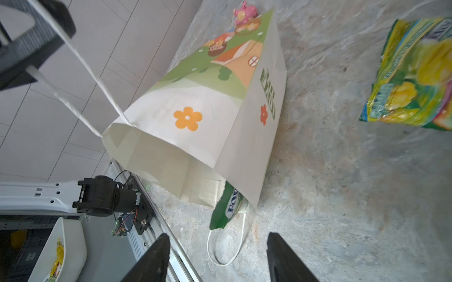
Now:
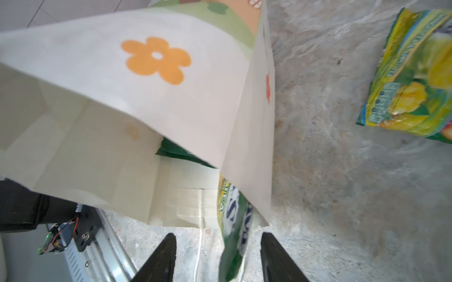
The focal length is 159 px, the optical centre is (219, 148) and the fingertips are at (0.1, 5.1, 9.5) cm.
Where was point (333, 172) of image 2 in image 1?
[342, 162]
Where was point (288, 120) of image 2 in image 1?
[301, 121]
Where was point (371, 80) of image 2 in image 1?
[373, 82]
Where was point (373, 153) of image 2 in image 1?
[377, 144]
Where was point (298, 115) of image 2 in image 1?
[310, 117]
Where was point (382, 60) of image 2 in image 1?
[381, 65]
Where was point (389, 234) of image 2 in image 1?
[393, 211]
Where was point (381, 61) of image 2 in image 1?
[380, 66]
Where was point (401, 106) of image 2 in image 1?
[395, 103]
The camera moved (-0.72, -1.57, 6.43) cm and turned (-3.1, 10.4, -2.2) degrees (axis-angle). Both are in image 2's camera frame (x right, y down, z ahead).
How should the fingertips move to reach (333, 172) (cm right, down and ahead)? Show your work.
Match in image 1: (342, 162)
Lens distortion: small
Corrected for the turn = (342, 162) rotated by (3.1, -10.4, 2.2) degrees = (300, 156)
Disparity in x = 300 - 333 = -33 px
Pixels from centre = 300 - 219 = 81 px
Depth = (focal length * move right - pixels from centre * move ahead) / disparity = (159 * (-0.72) - 81 * 6.43) / (-33) = (-114.48 - 520.83) / (-33) = -635.31 / (-33) = 19.3 cm
Right of the camera ≈ 14.0 cm
Down from the camera ≈ 2.6 cm
Offset = (right, down, depth) - fingertips = (14.0, 2.6, 19.3) - (0.1, 5.1, 9.5) = (13.9, -2.5, 9.8) cm
Between the fingers? no
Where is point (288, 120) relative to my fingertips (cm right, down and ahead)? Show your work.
Match in image 1: (301, 121)
Lens distortion: small
Corrected for the turn = (301, 121) rotated by (3.1, -10.4, 2.2) degrees = (269, 117)
Disparity in x = 269 - 288 = -19 px
Pixels from centre = 269 - 219 = 50 px
Depth = (focal length * move right - pixels from centre * move ahead) / disparity = (159 * (-0.72) - 50 * 6.43) / (-19) = (-114.48 - 321.5) / (-19) = -435.98 / (-19) = 22.9 cm
Right of the camera = (x - centre x) * depth / focal length = (288 - 219) * 22.9 / 159 = 9.9 cm
Down from the camera = (y - centre y) * depth / focal length = (120 - 148) * 22.9 / 159 = -4.0 cm
Offset = (right, down, depth) - fingertips = (9.9, -4.0, 22.9) - (0.1, 5.1, 9.5) = (9.8, -9.1, 13.4) cm
Between the fingers? no
